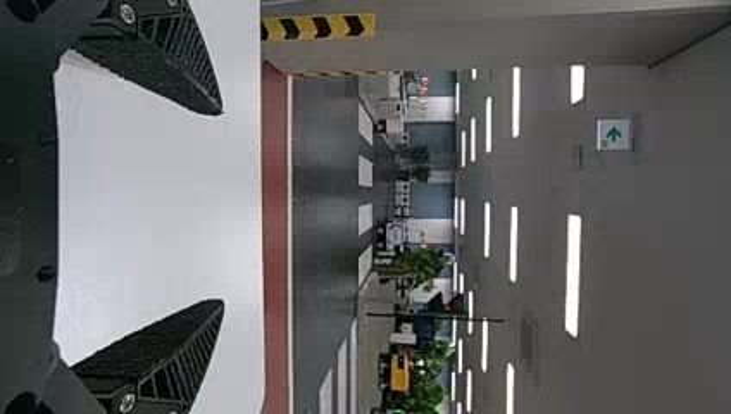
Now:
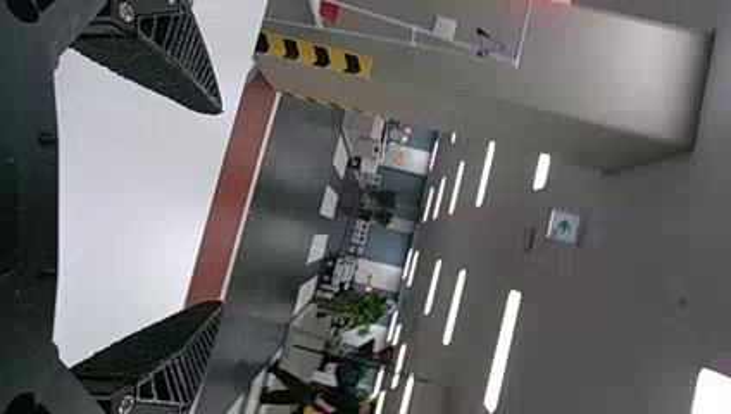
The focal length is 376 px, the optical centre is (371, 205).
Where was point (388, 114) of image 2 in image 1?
[402, 68]
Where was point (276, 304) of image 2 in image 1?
[341, 280]
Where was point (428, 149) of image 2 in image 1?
[450, 93]
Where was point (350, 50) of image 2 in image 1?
[349, 12]
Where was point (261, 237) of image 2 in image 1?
[310, 221]
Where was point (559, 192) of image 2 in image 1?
[600, 99]
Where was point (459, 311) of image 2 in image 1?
[519, 247]
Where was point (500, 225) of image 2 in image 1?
[543, 151]
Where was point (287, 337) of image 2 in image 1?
[358, 308]
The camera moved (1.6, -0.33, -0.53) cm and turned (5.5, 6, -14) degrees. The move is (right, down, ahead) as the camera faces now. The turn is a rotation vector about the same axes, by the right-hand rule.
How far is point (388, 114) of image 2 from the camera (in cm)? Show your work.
In image 1: (402, 68)
Lens distortion: small
With the camera's turn undone = (402, 68) rotated by (-5.5, -6, 14) degrees = (389, 114)
Shift in x = 389 - 388 = 1 px, too small to triangulate
Depth by eye ~ 284.3 cm
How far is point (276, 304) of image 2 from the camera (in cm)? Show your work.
In image 1: (341, 280)
Lens distortion: small
With the camera's turn undone = (341, 280) rotated by (-5.5, -6, 14) degrees = (277, 305)
Shift in x = 277 - 276 = 1 px, too small to triangulate
Depth by eye ~ 489.9 cm
